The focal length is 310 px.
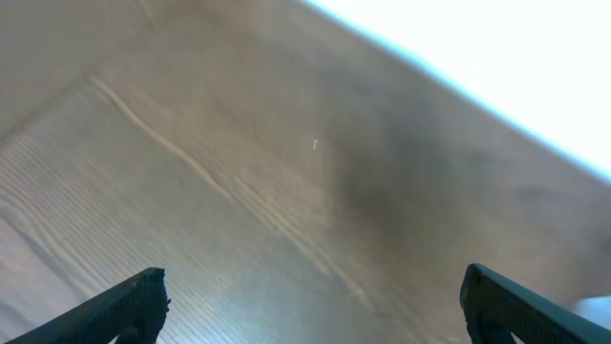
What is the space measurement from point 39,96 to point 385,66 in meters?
0.52

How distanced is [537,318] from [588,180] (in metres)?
0.52

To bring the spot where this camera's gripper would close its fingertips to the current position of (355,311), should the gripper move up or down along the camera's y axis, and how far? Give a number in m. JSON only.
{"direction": "down", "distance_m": 0.130}

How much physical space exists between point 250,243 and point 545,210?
404 mm

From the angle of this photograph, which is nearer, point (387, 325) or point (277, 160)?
point (387, 325)

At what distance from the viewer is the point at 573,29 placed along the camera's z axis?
331 millimetres

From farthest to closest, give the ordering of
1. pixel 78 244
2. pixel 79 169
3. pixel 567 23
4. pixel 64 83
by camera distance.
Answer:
pixel 64 83
pixel 79 169
pixel 78 244
pixel 567 23

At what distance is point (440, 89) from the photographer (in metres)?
0.49

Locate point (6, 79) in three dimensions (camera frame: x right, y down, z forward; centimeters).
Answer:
(-44.4, -13.7, 45.3)

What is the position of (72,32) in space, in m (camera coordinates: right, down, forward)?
(-0.378, -0.226, 0.492)

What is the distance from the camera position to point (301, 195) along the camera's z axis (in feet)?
1.36

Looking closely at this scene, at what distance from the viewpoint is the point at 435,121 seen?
46.8 cm

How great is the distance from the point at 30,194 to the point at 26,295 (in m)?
0.12

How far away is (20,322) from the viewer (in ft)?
1.12

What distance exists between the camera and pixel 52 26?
49.4 cm

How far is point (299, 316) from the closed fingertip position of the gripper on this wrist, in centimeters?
29.7

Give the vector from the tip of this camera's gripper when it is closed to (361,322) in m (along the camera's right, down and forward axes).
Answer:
(0.064, 0.141, 0.265)

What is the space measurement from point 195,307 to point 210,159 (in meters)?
0.19

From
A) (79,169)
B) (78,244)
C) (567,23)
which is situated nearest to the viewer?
(567,23)

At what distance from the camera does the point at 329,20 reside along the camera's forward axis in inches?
20.89

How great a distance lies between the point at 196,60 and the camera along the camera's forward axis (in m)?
0.48

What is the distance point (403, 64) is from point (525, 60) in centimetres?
17.1

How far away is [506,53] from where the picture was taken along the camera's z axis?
1.291 ft

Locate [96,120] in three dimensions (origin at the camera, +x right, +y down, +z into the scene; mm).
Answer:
(-300, -74, 437)

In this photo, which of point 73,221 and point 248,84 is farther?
point 248,84

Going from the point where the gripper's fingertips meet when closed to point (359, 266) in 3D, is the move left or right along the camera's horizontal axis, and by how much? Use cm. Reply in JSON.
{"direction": "right", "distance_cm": 6.5}

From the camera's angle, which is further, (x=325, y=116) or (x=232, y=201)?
(x=325, y=116)
